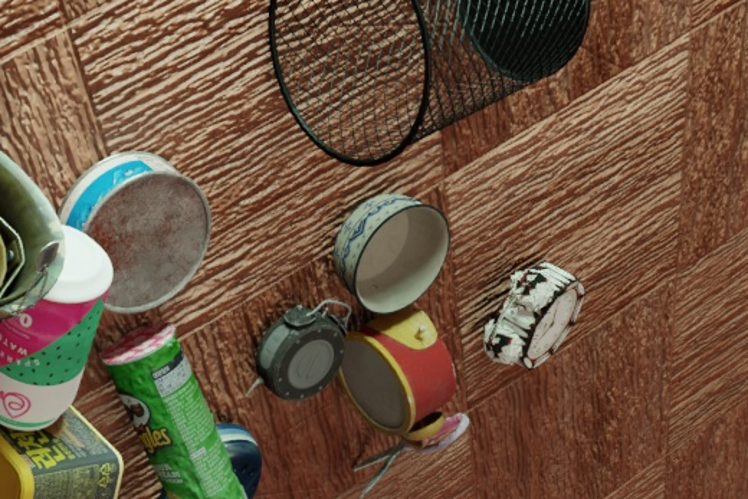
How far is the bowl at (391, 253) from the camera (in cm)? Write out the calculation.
Edge pixels: (389, 193), (389, 313)
Actual size ~ 11.6 cm
Size in pixels = 313 - 193 = 120 px
Focal length ~ 1320 px
Distance from the camera = focal length * actual size / size in pixels = 1320 * 11.6 / 120 = 127.6 cm
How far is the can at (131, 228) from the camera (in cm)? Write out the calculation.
Edge pixels: (106, 156), (175, 295)
Actual size ~ 13.1 cm
Size in pixels = sqrt((175 - 106)**2 + (295 - 156)**2) = 155 px
Distance from the camera = focal length * actual size / size in pixels = 1320 * 13.1 / 155 = 111.6 cm
